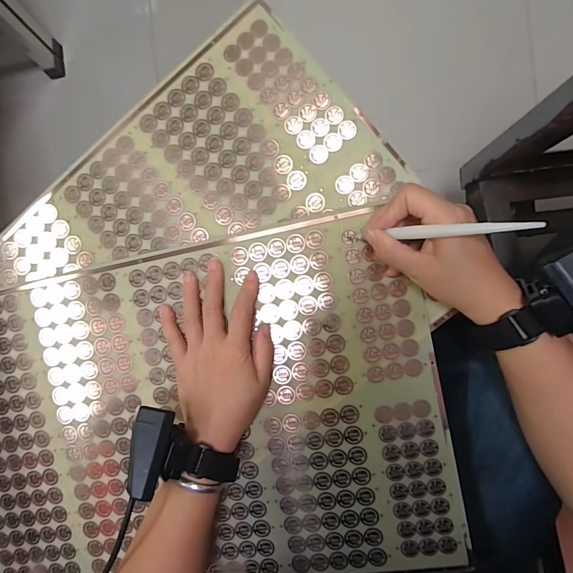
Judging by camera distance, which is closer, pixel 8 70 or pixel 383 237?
pixel 383 237

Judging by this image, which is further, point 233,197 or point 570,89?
point 570,89

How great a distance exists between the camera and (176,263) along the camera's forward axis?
355mm

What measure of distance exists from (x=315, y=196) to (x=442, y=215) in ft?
0.390

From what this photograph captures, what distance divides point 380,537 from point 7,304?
1.493 ft

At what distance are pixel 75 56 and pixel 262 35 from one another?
779 millimetres

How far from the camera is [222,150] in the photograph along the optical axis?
36.3cm

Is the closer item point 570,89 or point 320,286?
point 320,286

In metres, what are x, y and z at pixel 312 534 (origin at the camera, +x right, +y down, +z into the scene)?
(0.025, 0.248, 0.336)

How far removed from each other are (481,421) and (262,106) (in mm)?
372

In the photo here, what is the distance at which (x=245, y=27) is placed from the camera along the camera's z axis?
0.372 metres

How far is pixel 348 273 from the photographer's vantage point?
1.142 ft

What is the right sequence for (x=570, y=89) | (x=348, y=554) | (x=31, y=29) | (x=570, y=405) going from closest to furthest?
(x=570, y=405) → (x=348, y=554) → (x=570, y=89) → (x=31, y=29)

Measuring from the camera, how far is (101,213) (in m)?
0.365

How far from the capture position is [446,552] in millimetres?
327

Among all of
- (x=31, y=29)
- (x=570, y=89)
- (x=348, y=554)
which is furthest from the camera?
(x=31, y=29)

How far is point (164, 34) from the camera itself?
89.9 cm

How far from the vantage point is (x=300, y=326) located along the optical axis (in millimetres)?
342

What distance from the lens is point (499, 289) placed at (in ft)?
0.933

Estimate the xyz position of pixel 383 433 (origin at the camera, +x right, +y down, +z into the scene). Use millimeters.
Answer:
(93, 142, 336)

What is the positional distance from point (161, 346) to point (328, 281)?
0.182 meters

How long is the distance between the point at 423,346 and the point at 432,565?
21.0 cm

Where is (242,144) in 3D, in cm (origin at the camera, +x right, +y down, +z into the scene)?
(-4.5, -13.8, 36.3)
